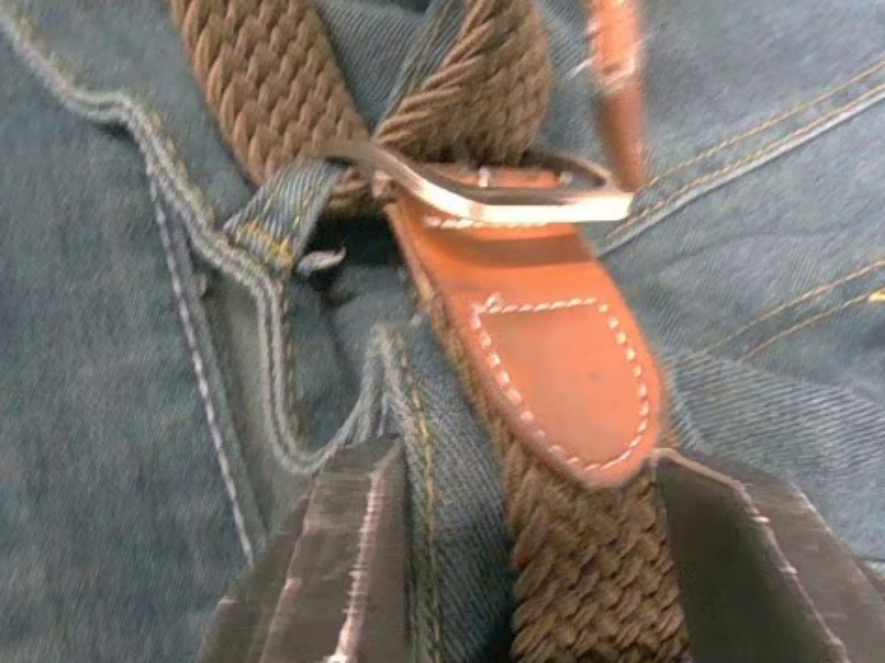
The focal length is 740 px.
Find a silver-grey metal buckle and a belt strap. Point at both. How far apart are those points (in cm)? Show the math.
Silver-grey metal buckle: pixel (493, 204), depth ~ 11.2 cm
Belt strap: pixel (596, 594), depth ~ 9.5 cm
Difference in the image plane ~ 5.6 cm
Depth difference = 11.2 - 9.5 = 1.7 cm
Total distance = sqrt(difference in the image plane**2 + depth difference**2) = sqrt(5.6**2 + 1.7**2) = 5.9 cm
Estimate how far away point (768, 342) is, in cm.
16.7
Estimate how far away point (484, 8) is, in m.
0.126
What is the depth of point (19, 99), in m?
0.121
